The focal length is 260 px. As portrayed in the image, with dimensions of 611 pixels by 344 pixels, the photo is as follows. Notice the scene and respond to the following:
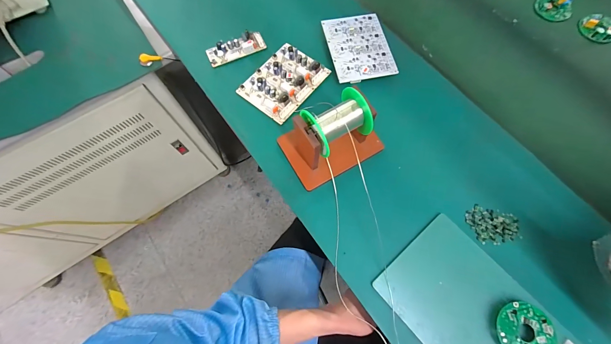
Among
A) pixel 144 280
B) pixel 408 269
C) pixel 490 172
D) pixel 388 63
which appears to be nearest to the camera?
pixel 408 269

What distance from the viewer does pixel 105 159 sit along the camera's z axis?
2.206 ft

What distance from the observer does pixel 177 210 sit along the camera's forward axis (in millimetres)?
1134

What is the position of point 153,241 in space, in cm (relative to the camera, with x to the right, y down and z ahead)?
(-62.7, 28.8, 107.3)

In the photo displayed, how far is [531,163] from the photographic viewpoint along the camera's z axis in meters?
0.39

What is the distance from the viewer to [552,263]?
0.35m

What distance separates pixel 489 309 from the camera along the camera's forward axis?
32.9cm

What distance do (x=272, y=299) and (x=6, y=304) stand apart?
1.19m

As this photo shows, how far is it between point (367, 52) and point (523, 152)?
0.29 meters

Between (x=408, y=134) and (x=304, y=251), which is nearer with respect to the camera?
(x=408, y=134)

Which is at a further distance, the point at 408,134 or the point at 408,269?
the point at 408,134

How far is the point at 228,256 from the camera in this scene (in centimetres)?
106.1

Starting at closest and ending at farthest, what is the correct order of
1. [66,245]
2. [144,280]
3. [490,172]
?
[490,172] → [66,245] → [144,280]

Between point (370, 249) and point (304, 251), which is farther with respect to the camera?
point (304, 251)

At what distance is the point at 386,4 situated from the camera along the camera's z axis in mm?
492

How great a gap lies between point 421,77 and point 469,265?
0.993 ft

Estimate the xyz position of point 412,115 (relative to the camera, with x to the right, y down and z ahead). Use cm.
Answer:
(17.4, -9.1, 42.6)

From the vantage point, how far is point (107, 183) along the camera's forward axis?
74.0 cm

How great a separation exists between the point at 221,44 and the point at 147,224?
0.92 m

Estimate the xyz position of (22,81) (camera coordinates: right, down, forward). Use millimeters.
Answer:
(-562, -179, 517)

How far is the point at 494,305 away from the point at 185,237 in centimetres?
106.0

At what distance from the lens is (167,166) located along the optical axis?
2.758 ft

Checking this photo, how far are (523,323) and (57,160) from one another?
0.90 metres
